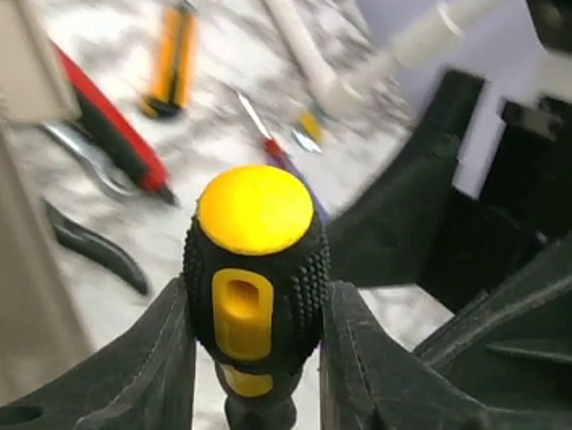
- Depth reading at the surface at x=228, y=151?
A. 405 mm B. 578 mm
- B.
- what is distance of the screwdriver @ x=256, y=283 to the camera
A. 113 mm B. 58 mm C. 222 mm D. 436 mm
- A.
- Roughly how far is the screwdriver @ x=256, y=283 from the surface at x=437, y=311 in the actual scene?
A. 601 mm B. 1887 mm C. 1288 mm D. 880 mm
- A.
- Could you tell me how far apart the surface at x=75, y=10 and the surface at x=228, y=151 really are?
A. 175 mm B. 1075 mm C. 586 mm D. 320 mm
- A.
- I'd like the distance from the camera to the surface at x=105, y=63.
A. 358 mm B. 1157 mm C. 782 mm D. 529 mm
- D.
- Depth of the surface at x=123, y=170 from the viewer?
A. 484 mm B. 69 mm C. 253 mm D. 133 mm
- A.
